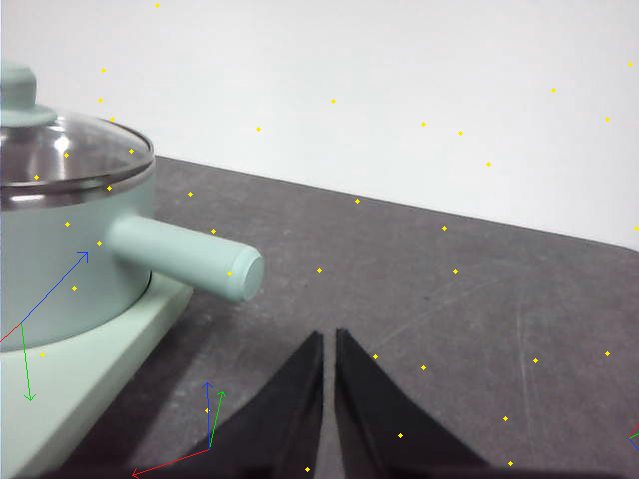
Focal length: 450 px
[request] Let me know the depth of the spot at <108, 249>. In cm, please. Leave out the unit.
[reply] 24.8
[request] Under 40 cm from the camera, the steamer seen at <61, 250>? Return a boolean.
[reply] True
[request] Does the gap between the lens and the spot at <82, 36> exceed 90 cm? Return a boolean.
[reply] False
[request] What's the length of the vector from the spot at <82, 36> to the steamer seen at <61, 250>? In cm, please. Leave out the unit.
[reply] 60.8
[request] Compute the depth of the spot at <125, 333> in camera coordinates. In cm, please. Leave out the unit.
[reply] 26.2
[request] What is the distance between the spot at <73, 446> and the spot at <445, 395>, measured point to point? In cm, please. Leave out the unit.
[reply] 24.5
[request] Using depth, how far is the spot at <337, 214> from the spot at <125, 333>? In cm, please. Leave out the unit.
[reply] 40.7
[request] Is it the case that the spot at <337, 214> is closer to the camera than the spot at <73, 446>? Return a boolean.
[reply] False
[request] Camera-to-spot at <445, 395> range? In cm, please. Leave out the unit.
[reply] 34.0
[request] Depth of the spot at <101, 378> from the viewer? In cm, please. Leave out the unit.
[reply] 23.2
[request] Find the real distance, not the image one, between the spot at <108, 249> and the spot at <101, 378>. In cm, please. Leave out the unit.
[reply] 6.8
